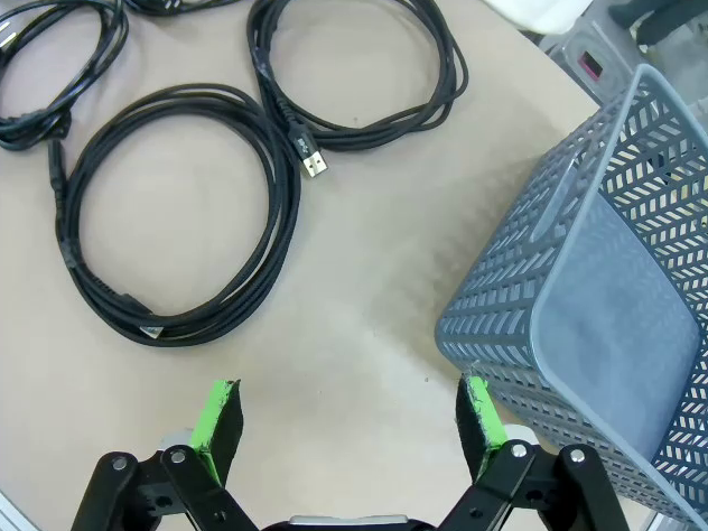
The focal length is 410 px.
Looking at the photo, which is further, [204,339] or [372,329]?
[372,329]

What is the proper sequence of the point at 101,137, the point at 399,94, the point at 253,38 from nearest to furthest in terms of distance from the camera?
the point at 101,137 < the point at 253,38 < the point at 399,94

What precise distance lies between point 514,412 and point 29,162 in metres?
0.399

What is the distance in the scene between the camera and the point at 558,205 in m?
0.195

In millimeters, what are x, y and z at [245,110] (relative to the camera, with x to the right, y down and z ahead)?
(-72, -104, 251)

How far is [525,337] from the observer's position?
0.143 m

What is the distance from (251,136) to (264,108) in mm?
23

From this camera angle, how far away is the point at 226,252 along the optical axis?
0.248 meters

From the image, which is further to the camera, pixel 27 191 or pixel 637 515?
pixel 637 515

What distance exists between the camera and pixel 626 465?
6.22 inches

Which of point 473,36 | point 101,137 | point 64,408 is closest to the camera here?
point 64,408

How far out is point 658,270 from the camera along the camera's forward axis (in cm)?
31.5

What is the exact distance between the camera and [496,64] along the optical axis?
31.6cm

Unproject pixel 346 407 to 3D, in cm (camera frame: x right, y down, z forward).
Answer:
(-0.5, 9.0, 24.7)

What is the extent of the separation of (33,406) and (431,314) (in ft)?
0.944

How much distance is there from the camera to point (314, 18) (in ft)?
0.945

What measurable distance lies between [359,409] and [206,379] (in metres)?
0.098

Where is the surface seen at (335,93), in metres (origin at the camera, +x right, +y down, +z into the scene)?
(-0.013, -0.126, 0.280)

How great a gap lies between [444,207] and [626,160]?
15.9 centimetres

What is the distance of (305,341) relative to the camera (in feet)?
0.817

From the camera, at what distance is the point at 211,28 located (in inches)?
10.62

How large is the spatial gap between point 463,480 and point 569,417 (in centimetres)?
11.7
